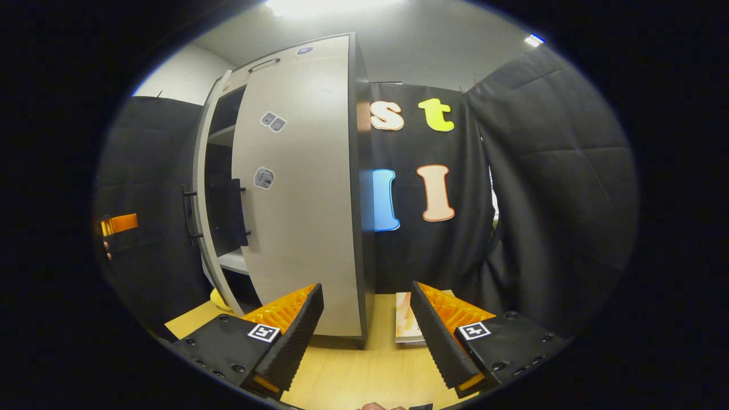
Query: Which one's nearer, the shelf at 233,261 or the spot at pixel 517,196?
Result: shelf at 233,261
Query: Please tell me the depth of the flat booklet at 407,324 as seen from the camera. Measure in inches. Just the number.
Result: 17.7
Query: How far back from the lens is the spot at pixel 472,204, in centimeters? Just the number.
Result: 83.4
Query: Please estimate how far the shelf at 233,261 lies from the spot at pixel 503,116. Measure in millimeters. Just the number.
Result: 1262
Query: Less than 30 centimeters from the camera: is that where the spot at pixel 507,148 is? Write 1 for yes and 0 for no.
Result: 0
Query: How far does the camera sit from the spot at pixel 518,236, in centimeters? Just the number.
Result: 56.4
